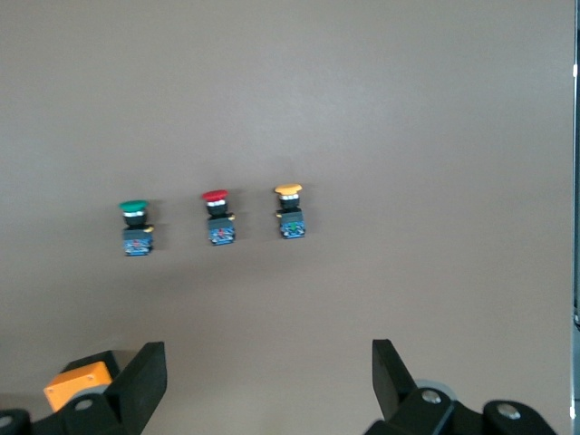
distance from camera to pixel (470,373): 63 cm
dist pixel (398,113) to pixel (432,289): 30 cm
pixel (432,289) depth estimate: 59 cm
